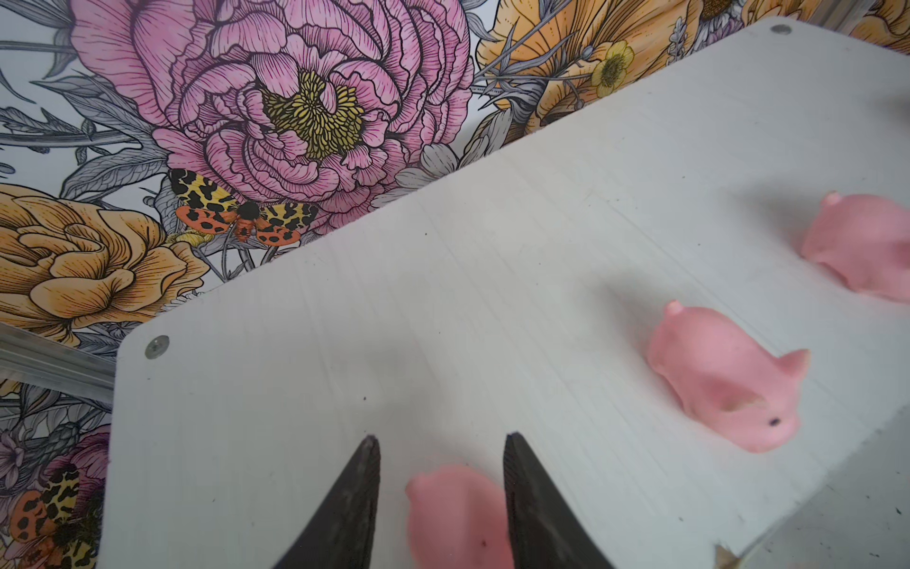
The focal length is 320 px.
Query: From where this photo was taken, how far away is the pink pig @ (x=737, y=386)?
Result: approx. 10.2 centimetres
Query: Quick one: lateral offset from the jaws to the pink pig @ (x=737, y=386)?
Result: right 9.5 centimetres
